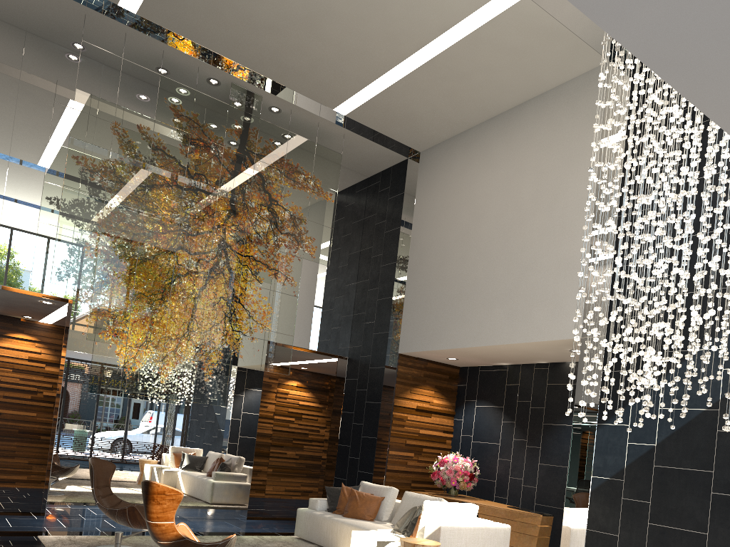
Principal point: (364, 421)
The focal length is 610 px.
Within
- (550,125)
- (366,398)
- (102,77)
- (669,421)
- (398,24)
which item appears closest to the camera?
(669,421)

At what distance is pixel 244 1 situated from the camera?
6570mm

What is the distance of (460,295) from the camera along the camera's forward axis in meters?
8.41

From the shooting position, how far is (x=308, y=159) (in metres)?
8.84

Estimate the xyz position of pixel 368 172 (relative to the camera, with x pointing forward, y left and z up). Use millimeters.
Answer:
(10382, -54, 4210)

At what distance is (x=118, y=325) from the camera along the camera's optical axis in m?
7.41

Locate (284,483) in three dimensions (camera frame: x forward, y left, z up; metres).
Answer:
(13.15, 1.73, -1.35)

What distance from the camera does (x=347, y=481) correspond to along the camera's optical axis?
10089mm

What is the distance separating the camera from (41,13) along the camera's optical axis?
7163 mm

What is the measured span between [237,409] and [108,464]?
3.01 meters

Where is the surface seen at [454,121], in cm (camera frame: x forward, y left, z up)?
(849, -124, 414)

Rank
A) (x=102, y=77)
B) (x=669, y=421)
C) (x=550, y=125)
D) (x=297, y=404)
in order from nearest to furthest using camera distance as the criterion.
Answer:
(x=669, y=421) → (x=550, y=125) → (x=102, y=77) → (x=297, y=404)

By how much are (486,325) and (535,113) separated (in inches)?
105

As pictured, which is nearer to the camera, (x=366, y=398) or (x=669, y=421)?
(x=669, y=421)

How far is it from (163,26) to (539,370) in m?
6.40

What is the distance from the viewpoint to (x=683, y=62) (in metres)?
2.09

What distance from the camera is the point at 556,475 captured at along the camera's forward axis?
8.36 meters

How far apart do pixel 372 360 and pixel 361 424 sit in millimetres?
1051

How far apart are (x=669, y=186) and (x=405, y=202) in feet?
17.4

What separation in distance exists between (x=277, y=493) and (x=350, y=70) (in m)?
8.18

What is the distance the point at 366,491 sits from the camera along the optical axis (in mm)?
8089

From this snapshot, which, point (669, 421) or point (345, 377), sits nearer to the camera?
point (669, 421)

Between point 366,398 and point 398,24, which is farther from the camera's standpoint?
point 366,398
